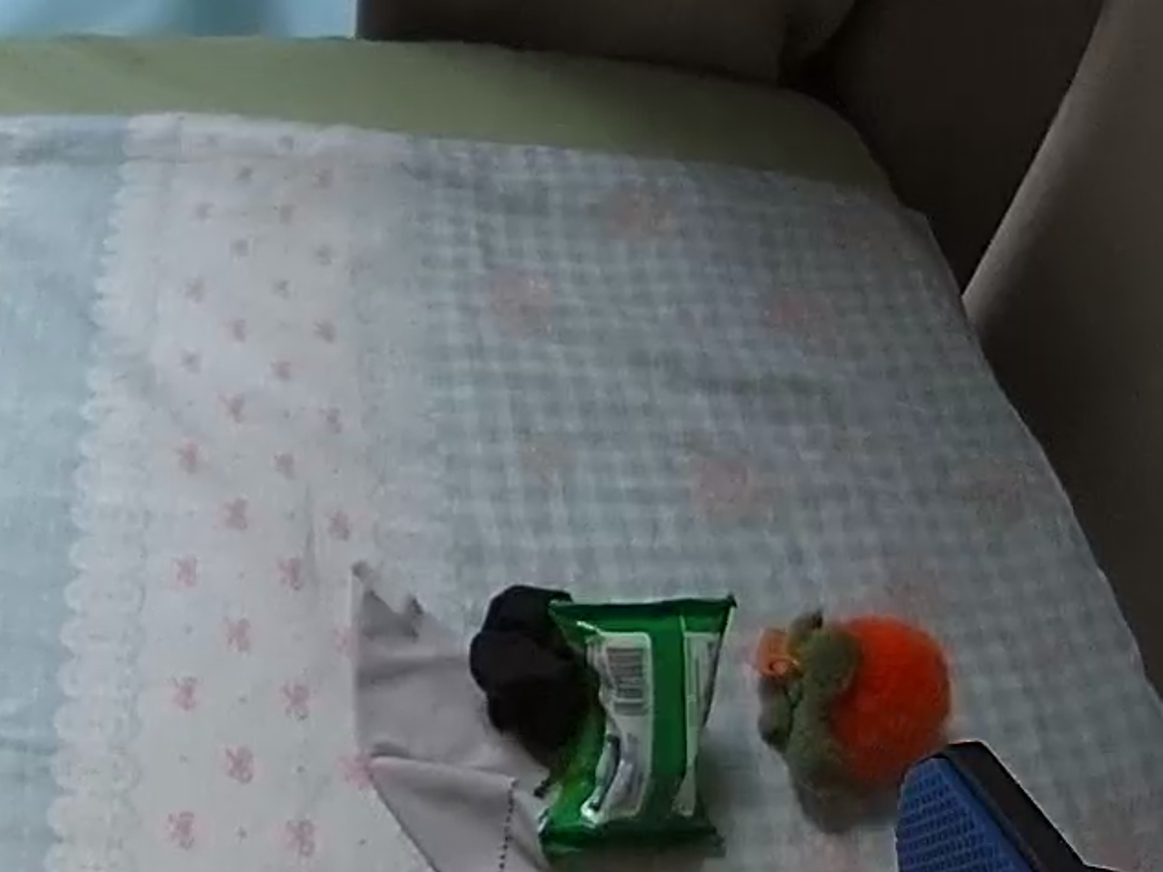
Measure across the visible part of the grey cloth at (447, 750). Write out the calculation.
Real size ≈ 5.5 cm
Edges: (378, 791), (490, 725)
Apparent size = √((490 - 378)² + (791 - 725)²) = 130 px
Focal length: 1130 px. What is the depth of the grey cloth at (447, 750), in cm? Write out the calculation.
Depth = focal length · real size / apparent size = 1130 · 5.5 / 130 = 47.8 cm
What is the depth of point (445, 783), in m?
0.448
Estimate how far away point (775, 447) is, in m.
0.585
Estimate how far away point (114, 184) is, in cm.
65.5
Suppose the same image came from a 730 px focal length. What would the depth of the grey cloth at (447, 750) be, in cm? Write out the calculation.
Depth = focal length · real size / apparent size = 730 · 5.5 / 130 = 30.9 cm
